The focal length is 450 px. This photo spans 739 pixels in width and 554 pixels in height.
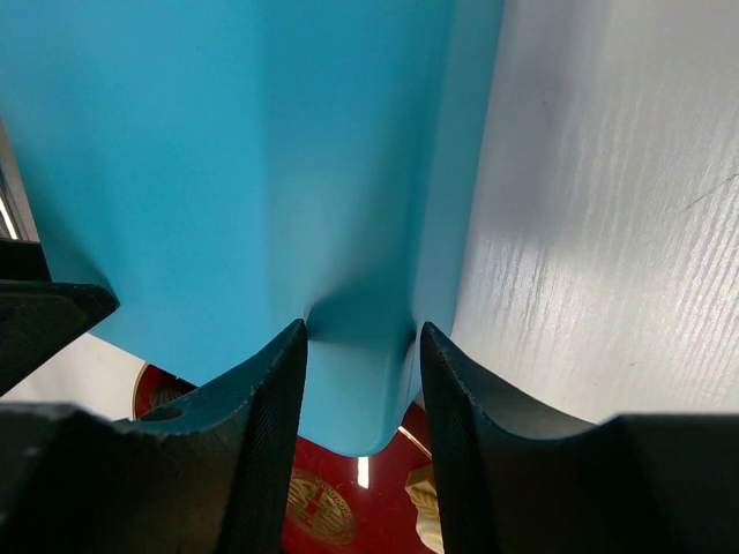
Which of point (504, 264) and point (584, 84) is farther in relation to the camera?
point (504, 264)

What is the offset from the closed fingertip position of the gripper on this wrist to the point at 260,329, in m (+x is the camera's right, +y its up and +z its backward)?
(-0.037, -0.001, -0.013)

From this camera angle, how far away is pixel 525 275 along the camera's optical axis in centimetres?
18.2

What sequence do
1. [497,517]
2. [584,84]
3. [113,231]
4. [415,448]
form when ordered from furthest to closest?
[415,448] → [113,231] → [584,84] → [497,517]

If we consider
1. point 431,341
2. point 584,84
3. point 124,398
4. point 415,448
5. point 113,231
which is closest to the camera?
point 431,341

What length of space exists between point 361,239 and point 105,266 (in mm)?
129

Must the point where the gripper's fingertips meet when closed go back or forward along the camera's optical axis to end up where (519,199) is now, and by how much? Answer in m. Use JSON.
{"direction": "forward", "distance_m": 0.022}

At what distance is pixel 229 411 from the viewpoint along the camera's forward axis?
0.07 metres

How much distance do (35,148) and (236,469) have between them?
0.600ft

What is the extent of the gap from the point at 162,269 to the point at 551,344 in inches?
6.33

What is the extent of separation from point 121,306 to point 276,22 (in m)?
0.14

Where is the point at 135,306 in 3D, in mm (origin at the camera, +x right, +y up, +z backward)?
(-102, -13, -194)

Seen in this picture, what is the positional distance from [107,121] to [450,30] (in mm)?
124

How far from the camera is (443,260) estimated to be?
0.515 ft

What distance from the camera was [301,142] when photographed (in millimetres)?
124

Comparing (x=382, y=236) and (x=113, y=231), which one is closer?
(x=382, y=236)

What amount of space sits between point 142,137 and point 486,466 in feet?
0.49

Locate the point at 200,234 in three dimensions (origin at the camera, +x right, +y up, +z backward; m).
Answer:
(-0.060, 0.015, -0.158)

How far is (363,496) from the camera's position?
0.29 meters

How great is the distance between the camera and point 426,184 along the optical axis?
0.384 ft

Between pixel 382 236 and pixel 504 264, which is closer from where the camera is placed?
pixel 382 236

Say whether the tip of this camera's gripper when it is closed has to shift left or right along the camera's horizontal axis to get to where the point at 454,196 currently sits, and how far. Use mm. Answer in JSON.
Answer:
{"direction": "right", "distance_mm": 30}

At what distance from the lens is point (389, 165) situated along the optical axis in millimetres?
115

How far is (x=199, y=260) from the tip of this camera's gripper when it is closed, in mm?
66

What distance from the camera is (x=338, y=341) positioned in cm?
14.3

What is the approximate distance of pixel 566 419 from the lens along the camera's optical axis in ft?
0.23

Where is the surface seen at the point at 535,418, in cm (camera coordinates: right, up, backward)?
(2.6, -2.3, -7.2)
